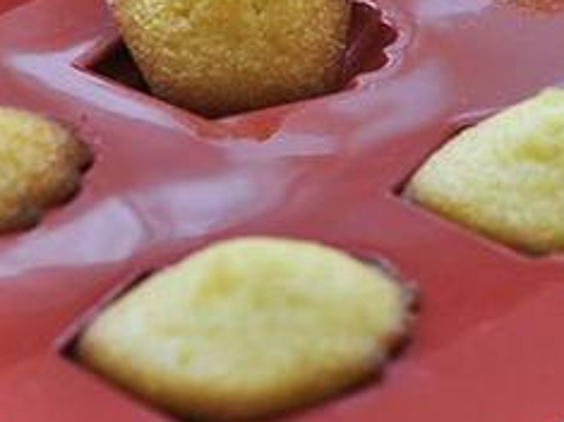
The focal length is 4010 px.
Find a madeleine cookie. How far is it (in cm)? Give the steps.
Position in the image: (250, 329)
Edge pixels: (78, 353), (411, 308)
Size in the image = √((411 − 78)² + (353 − 308)²) = 336 px
True size ≈ 4.2 cm
Depth = focal length × true size / size in the image = 4010 × 4.2 / 336 = 50.1 cm
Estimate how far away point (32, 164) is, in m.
0.53
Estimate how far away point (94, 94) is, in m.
0.55
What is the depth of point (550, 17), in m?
0.57
